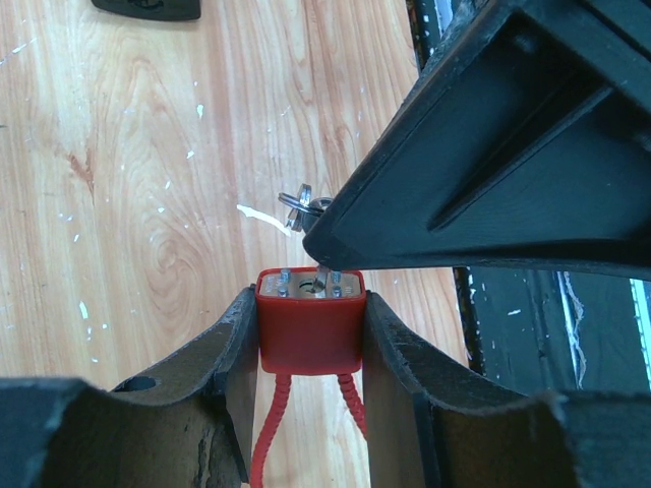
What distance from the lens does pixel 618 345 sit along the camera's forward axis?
292 millimetres

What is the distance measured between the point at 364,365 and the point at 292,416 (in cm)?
13.3

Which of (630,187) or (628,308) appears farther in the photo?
(628,308)

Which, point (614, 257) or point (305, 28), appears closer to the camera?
point (614, 257)

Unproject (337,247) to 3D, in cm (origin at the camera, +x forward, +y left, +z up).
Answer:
(12.0, -0.3, -0.1)

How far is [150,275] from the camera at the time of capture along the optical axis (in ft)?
0.77

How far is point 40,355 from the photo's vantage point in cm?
21.9

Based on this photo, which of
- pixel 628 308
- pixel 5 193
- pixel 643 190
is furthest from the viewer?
pixel 628 308

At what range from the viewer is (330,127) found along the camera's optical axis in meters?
0.26

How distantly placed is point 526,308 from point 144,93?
26.4 cm

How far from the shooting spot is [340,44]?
27.1 centimetres

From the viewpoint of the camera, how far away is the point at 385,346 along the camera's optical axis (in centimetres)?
9.8

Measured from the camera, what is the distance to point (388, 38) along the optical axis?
27.8 cm

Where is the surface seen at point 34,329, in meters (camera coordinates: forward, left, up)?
(0.220, 0.149, -0.044)

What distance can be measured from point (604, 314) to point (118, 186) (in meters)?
0.31

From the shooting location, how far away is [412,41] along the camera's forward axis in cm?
28.2

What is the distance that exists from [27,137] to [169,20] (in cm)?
10.0

